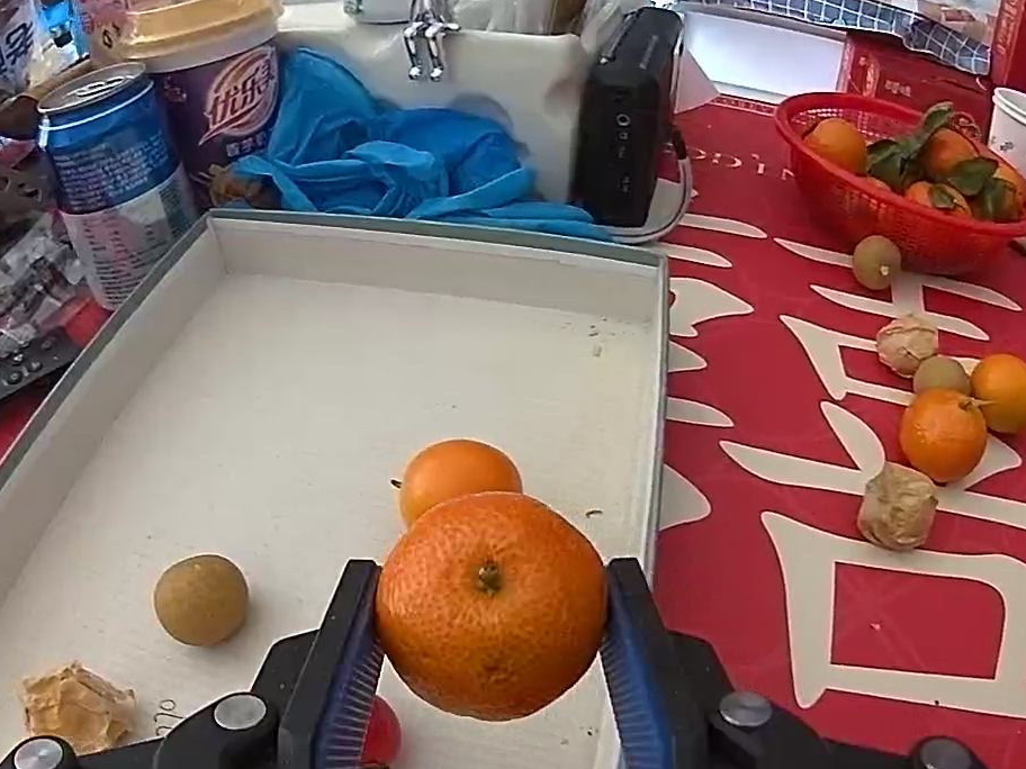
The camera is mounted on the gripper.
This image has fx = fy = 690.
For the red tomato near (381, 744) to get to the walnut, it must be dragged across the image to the left.
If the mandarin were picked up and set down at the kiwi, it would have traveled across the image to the left.
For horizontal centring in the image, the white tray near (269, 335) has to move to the right.
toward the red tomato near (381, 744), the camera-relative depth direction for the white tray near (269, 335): closer
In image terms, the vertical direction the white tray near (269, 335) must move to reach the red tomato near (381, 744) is down.
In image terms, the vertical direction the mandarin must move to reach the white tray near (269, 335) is up.
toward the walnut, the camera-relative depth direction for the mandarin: farther
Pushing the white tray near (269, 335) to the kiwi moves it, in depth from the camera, closer
